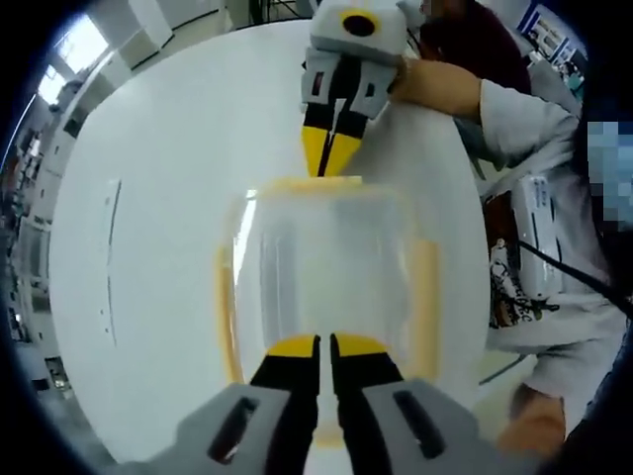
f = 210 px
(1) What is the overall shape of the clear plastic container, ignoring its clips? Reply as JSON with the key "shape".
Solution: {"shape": "rounded rectangle"}
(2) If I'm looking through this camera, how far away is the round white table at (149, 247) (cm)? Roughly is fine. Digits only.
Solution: 21
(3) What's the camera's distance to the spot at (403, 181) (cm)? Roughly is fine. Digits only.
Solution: 22
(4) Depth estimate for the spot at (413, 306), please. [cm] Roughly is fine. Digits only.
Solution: 20
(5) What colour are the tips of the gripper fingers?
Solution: Yellow
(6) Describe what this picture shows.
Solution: Two grey and black grippers with coloured tips face each other over a clear plastic container with yellow clips on a white table, with a person in light-coloured sleeves at the right.
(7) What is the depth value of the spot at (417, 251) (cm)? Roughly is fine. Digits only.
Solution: 21
